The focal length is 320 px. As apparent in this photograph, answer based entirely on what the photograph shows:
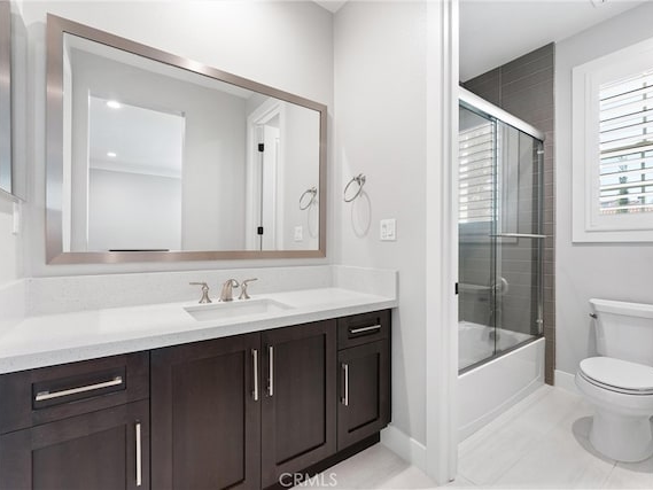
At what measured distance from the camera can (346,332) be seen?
1566mm

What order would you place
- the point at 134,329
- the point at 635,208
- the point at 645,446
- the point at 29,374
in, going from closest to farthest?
the point at 29,374 → the point at 134,329 → the point at 645,446 → the point at 635,208

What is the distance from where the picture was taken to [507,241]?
99.3 inches

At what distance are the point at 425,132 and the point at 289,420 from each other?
1.48 meters

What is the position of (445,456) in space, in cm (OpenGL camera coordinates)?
(56, -100, -152)

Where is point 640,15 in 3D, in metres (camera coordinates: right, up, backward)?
(2.05, 1.50, -2.10)

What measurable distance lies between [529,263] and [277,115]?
2.25m

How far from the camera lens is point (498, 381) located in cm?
206

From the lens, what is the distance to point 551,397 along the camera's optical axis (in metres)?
2.31

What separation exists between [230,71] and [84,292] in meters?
1.35

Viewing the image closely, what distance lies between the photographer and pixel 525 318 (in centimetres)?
256

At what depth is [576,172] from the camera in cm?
236

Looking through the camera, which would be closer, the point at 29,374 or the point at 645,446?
the point at 29,374

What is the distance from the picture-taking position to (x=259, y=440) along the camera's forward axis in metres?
1.30

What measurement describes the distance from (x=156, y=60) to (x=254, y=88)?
1.67ft

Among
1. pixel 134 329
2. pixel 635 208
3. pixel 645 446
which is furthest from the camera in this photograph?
pixel 635 208

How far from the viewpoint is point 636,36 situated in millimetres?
2129

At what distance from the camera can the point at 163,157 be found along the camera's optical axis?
1633 mm

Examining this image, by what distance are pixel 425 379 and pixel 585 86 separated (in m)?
2.38

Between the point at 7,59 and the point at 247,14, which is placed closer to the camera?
the point at 7,59

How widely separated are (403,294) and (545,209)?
65.1 inches

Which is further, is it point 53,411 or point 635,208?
point 635,208

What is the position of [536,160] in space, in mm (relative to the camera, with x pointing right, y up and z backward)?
(1679, 678, -2573)
